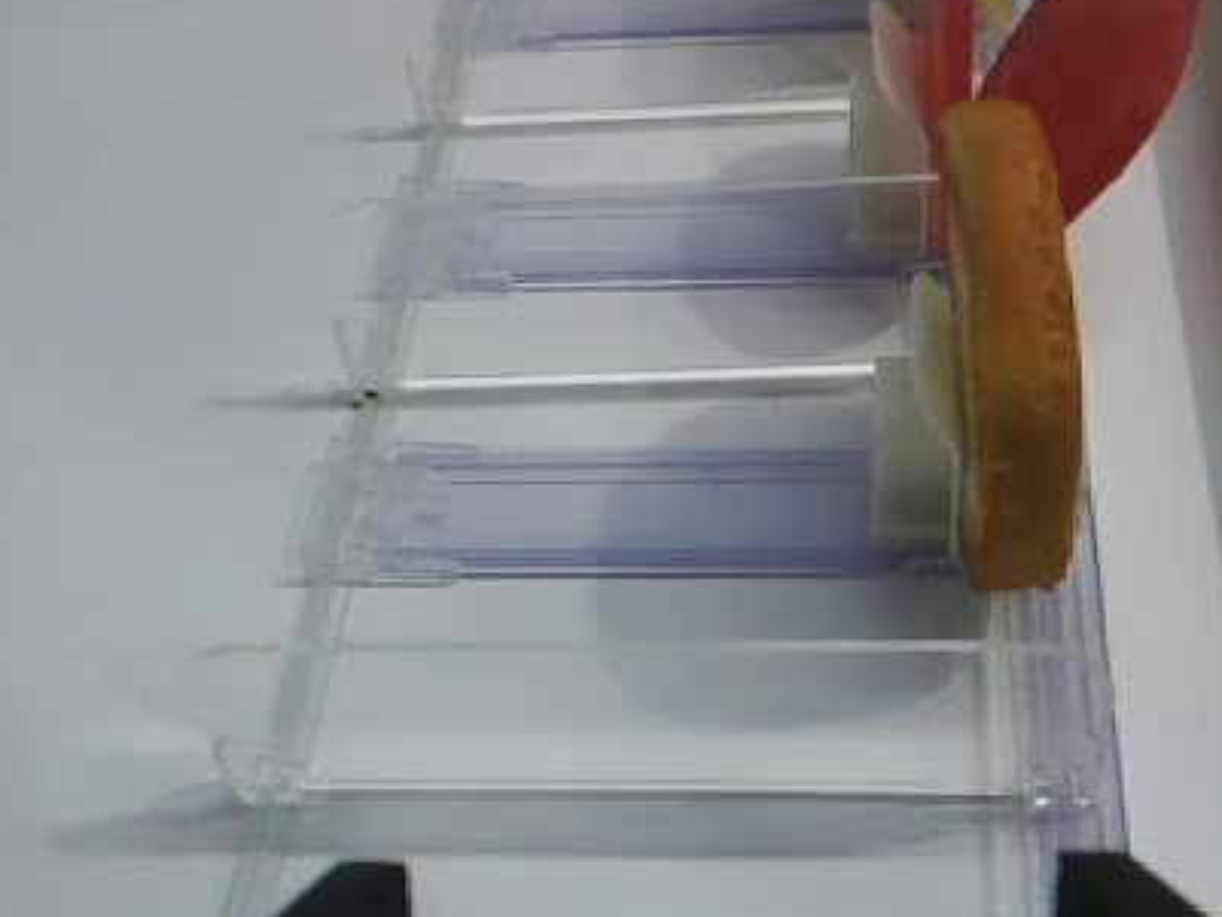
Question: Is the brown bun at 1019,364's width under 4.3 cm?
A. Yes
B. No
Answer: A

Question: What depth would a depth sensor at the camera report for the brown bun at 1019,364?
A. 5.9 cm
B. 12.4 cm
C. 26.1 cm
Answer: C

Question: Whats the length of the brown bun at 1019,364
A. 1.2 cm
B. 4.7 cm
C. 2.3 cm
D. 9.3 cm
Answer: D

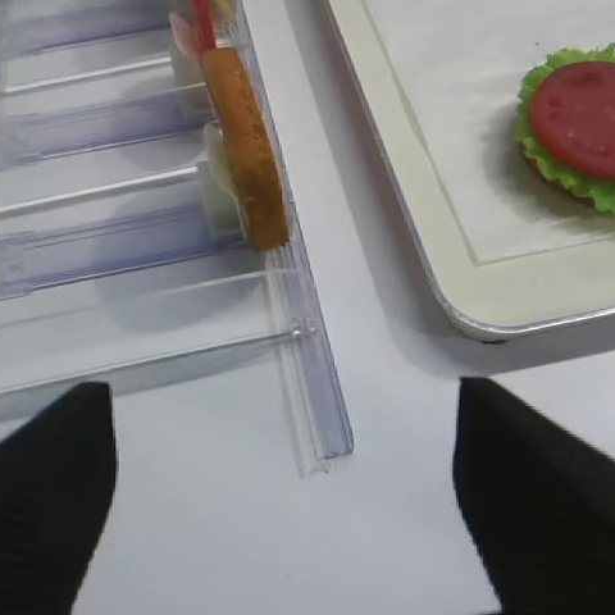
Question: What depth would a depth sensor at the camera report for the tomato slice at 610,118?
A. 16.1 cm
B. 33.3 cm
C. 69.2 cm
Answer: B

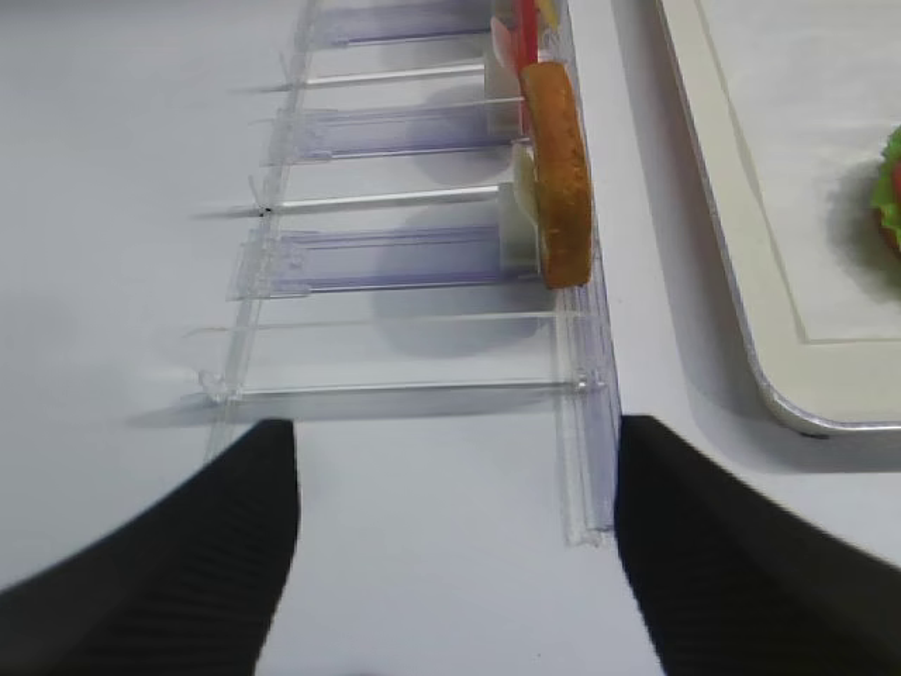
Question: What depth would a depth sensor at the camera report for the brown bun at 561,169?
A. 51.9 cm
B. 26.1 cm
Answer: B

